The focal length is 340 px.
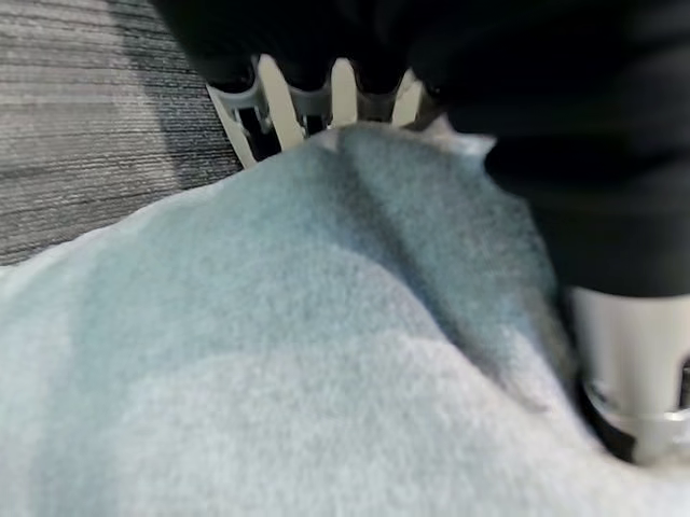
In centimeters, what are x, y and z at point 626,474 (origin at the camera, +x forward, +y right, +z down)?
(6.8, 5.6, 4.0)

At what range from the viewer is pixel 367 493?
6.9 cm

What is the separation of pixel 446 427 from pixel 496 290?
32 mm

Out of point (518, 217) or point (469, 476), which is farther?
point (518, 217)

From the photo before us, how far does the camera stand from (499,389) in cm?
7.0

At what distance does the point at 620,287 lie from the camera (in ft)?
0.209

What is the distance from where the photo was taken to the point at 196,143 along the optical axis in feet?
1.757

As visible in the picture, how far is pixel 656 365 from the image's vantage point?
0.223 feet

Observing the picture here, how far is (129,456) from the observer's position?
3.16 inches

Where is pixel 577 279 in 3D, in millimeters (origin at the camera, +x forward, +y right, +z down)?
(70, 46, 0)

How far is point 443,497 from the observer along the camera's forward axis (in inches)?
2.38

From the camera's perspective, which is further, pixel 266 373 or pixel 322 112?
pixel 322 112

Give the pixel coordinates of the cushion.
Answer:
(322, 354)

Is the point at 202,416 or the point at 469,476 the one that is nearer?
the point at 469,476

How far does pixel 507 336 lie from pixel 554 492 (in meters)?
0.030

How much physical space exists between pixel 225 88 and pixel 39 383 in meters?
0.106

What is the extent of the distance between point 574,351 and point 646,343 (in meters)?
0.014

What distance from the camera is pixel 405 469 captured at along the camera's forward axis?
64mm
